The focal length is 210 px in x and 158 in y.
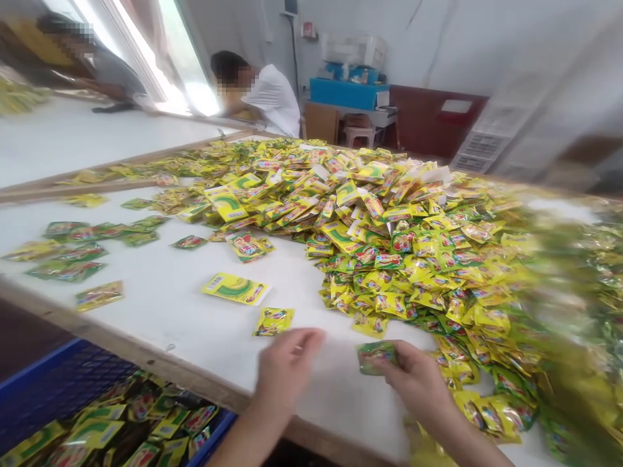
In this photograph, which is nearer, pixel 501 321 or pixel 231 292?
pixel 501 321

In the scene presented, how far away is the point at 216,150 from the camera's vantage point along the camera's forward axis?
1.064 metres

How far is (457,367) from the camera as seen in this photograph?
30.3 cm

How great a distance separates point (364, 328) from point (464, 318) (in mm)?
185

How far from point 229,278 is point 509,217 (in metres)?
0.665

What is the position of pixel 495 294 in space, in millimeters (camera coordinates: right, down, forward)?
(342, 154, 325)

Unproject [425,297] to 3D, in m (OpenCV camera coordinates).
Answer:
(0.209, 0.158, 0.347)

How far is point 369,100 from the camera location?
221.0cm

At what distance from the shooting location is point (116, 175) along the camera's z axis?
876mm

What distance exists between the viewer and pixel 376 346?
29.8 cm

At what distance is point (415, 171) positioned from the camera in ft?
1.332

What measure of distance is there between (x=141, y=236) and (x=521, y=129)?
116.48 inches

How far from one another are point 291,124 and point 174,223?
59.80 inches

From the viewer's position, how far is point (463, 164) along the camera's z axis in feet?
7.094

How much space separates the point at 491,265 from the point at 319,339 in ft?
1.189

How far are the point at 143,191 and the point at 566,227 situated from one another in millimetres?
1351

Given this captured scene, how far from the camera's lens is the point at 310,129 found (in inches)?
108.86

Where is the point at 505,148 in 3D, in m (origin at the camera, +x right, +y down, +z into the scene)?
(2.119, -1.252, 1.834)

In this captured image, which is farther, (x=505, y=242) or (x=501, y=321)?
(x=505, y=242)

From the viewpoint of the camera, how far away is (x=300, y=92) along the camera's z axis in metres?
3.026
